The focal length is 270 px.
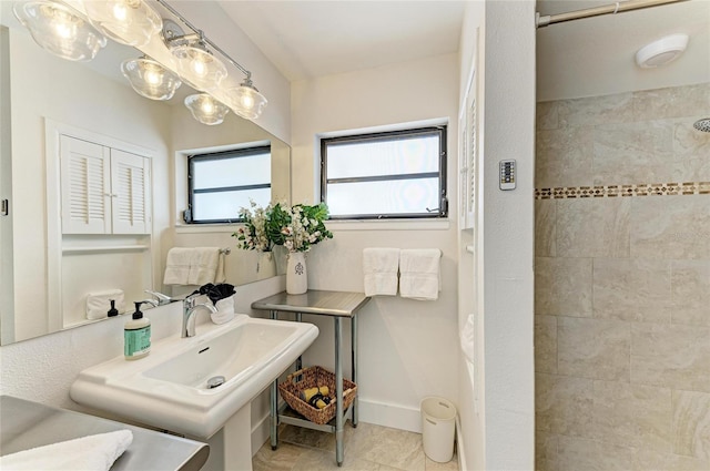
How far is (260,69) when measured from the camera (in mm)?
1688

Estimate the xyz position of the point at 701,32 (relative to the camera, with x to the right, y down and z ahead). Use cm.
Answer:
(124, -73, 97)

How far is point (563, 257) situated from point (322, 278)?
1425mm

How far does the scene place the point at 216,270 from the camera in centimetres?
135

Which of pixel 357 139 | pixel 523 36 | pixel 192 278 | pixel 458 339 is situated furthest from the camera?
pixel 357 139

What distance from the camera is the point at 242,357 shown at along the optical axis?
4.09 ft

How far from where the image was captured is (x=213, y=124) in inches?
53.3

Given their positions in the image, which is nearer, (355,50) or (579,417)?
(579,417)

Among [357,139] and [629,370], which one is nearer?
[629,370]

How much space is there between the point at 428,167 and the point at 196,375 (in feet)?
5.54

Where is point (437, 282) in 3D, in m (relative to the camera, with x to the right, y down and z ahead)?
(0.49, 0.28, 1.61)

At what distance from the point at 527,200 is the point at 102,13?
1424 millimetres

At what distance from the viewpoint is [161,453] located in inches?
19.6

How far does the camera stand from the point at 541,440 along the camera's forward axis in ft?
4.55

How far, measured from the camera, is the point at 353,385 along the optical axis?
166 cm

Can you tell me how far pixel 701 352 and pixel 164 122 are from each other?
99.9 inches

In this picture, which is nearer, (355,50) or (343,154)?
(355,50)

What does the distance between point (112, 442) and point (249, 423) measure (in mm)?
745

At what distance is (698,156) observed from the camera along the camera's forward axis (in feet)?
4.03

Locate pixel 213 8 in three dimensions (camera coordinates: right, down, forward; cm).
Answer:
(-70, -113, 135)

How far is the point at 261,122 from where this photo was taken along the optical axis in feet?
5.44

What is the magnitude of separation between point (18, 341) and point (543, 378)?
202 centimetres

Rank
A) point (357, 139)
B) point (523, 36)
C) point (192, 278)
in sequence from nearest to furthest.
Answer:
point (523, 36) < point (192, 278) < point (357, 139)
